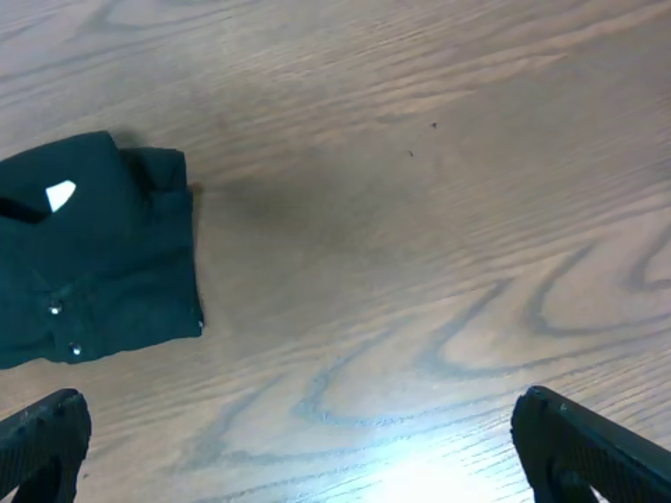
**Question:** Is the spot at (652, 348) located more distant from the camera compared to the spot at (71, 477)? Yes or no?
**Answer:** Yes

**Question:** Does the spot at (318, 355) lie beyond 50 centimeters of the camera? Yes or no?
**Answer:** No

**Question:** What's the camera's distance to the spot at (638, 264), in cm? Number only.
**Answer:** 41.3

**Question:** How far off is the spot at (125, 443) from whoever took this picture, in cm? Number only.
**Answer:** 37.9

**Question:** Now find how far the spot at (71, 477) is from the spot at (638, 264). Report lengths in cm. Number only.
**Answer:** 45.6

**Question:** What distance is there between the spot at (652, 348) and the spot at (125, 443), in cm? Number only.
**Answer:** 45.4

